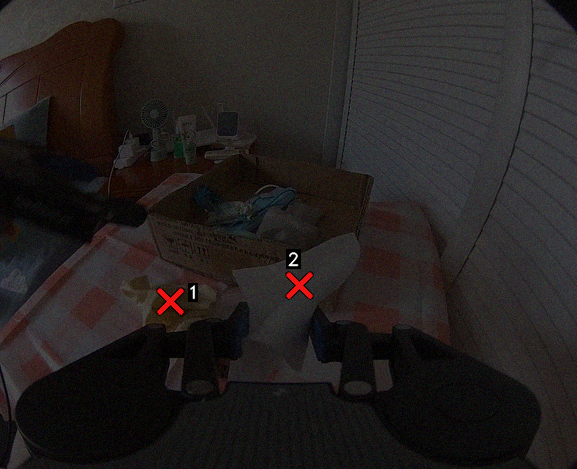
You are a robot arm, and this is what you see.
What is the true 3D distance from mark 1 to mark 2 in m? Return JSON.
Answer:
{"value_m": 0.191}
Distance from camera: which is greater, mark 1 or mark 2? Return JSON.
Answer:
{"value": "mark 1"}
